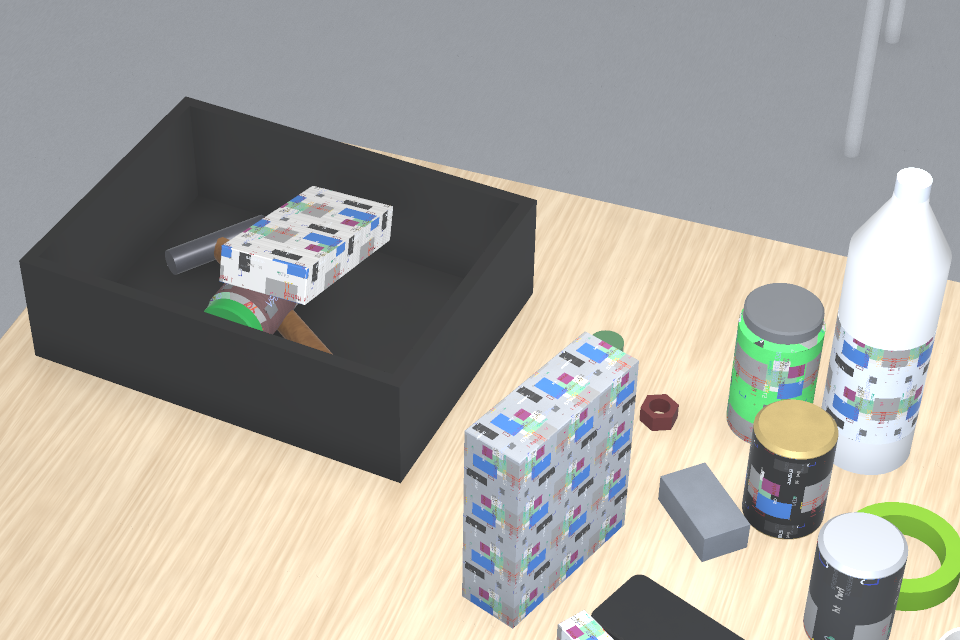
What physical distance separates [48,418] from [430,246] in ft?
1.391

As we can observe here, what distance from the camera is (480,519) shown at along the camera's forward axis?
1.695 m

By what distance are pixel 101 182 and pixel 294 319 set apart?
23.4 cm

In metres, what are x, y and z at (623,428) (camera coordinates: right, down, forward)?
(0.123, 0.093, 1.747)

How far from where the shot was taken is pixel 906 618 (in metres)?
1.765

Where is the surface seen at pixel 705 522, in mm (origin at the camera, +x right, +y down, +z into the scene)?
(199, 179, 1805)

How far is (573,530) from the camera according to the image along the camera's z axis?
175.8 centimetres

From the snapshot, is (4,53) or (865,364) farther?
(4,53)

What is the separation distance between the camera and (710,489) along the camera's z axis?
72.26 inches

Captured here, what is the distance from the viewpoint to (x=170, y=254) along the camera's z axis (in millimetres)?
2078

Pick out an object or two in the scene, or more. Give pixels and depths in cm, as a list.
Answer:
- box (547,477): 167.0 cm

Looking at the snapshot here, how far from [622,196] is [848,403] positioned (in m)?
1.629

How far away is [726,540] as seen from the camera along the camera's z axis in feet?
5.921

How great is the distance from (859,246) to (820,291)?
332 mm

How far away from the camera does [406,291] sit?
2079 mm

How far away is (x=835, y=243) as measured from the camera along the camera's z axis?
336.6 centimetres

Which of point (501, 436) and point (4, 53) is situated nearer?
point (501, 436)

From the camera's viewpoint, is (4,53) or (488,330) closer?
(488,330)
